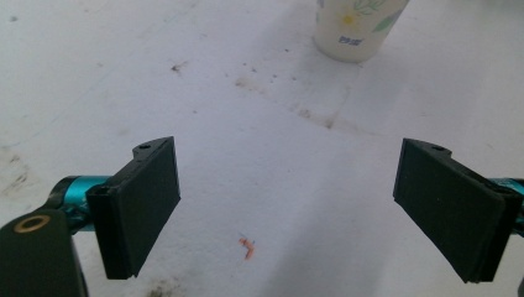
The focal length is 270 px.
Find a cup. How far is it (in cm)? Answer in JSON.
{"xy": [355, 21], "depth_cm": 17.4}
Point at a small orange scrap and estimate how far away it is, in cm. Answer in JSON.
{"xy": [242, 241], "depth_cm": 14.3}
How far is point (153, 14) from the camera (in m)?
0.230
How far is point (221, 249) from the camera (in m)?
0.141
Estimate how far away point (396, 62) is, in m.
0.207
